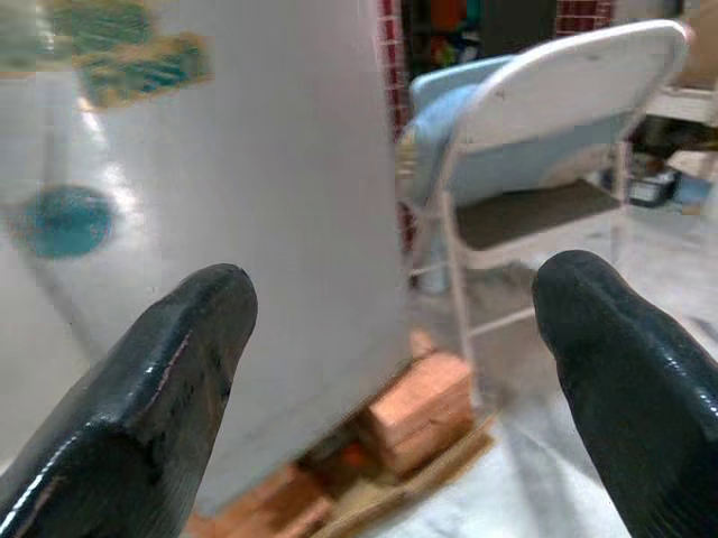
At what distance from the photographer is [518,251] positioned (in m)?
0.878

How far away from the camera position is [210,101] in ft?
1.562

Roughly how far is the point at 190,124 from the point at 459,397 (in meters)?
0.687

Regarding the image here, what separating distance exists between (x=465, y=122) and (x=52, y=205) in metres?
0.566

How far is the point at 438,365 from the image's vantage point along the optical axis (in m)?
0.897

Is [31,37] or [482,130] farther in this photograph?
[482,130]

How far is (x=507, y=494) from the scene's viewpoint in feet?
2.824

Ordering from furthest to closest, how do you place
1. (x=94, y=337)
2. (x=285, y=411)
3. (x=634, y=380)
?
(x=285, y=411) → (x=94, y=337) → (x=634, y=380)

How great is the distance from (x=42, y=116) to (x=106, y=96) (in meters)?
0.054

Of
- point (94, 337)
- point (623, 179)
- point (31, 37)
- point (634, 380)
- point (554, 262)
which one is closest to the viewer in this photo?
point (634, 380)

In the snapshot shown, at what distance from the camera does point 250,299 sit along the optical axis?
0.101 m

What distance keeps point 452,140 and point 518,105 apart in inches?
4.48

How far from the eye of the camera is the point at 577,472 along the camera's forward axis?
2.868 feet

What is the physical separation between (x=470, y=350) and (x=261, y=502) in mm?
509

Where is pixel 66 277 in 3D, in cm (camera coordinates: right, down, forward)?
(-29.0, 1.5, 45.1)

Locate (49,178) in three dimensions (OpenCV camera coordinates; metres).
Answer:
(-0.280, -0.076, 0.412)

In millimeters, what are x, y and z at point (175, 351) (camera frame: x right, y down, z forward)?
(-26, 13, 66)

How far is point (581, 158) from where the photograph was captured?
0.925 metres

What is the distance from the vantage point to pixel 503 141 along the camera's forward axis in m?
0.785

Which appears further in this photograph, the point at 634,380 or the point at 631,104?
the point at 631,104

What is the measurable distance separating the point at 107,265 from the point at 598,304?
493mm

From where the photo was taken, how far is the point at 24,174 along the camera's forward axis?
1.312 ft

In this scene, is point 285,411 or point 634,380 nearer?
point 634,380
